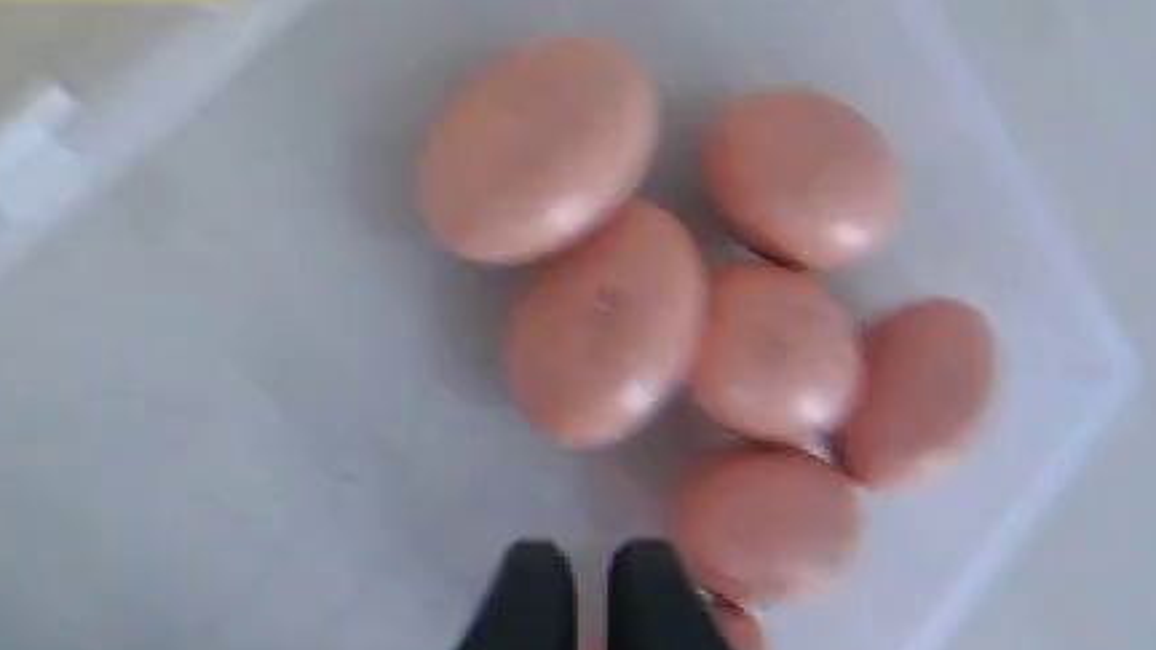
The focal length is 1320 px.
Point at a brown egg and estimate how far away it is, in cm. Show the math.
Position in the image: (541, 148)
Endpoints: (444, 244), (632, 56)
Size in pixels = sqrt((632 - 444)^2 + (244 - 56)^2) = 266 px
Actual size ≈ 5.9 cm
Distance = focal length * actual size / size in pixels = 1320 * 5.9 / 266 = 29.3 cm
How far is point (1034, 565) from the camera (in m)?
0.432
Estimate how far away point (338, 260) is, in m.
0.294
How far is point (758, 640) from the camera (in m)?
0.337
